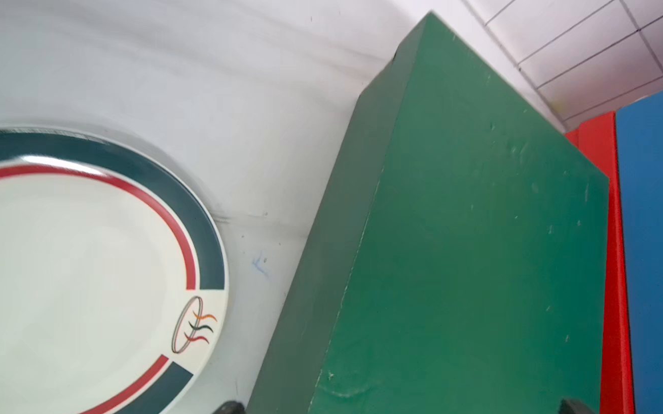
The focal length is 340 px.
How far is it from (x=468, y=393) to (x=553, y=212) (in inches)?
6.59

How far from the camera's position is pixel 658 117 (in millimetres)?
306

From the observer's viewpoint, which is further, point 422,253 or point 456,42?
point 456,42

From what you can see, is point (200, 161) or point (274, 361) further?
point (200, 161)

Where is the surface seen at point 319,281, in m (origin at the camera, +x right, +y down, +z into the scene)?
(-0.006, 0.046, 0.223)

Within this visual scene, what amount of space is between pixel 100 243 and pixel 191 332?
0.250ft

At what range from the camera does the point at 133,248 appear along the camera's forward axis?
245mm

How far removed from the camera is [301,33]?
1.111 ft

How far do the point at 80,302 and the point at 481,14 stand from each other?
53.7 centimetres

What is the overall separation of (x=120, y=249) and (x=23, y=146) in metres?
0.072

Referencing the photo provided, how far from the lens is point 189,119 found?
0.281 meters

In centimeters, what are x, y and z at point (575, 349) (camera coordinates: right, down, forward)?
(20.4, 11.2, 24.8)

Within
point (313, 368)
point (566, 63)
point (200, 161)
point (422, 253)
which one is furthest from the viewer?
point (566, 63)

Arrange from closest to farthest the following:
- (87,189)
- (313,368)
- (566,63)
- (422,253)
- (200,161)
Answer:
1. (313,368)
2. (422,253)
3. (87,189)
4. (200,161)
5. (566,63)

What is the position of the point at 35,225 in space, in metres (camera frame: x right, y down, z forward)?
(-0.167, 0.011, 0.229)

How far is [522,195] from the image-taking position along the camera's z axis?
0.254 m

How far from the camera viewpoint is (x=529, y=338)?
228 mm

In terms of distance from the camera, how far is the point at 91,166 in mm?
241

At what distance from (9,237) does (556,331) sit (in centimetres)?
36.7

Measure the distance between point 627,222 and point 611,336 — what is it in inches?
4.38

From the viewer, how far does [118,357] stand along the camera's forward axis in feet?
0.763

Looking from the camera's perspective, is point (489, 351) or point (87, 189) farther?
point (87, 189)

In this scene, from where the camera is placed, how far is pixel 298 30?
337 millimetres
